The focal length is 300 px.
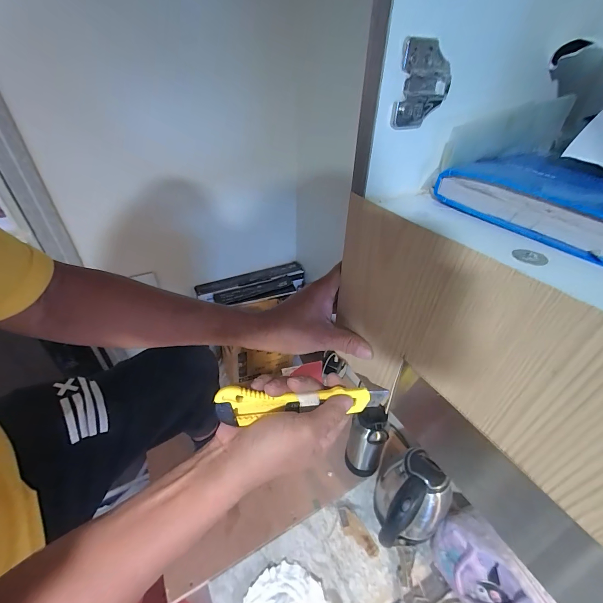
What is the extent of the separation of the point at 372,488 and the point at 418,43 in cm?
89.8

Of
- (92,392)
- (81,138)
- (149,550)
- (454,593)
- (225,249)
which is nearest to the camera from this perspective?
(149,550)

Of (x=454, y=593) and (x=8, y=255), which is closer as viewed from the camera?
(x=8, y=255)

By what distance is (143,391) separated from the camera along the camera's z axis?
499 mm

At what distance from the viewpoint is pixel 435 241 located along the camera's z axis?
0.679 feet

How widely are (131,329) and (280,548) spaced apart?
673 millimetres

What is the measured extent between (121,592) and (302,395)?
7.20 inches

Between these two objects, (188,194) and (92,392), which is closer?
(92,392)

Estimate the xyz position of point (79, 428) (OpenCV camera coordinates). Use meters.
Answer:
(-0.309, 0.177, 0.422)

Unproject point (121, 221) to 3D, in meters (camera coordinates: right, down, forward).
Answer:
(-0.633, -0.282, 1.063)

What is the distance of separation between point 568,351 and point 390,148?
0.19 metres

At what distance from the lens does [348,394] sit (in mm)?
288

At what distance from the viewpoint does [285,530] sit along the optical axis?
72.3cm

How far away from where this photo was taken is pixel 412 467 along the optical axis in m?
0.63

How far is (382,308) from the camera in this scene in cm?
28.9

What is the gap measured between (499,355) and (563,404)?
0.123ft

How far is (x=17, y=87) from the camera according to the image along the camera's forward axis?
0.78m

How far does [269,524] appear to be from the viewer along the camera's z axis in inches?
28.84

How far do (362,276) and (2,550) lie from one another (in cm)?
43.0

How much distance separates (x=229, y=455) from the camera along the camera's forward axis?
0.784 ft

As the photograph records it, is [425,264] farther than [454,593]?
No

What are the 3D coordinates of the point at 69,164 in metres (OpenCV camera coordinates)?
(-0.705, -0.418, 0.921)

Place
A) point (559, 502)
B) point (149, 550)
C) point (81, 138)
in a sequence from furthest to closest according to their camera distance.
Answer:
point (81, 138) → point (149, 550) → point (559, 502)
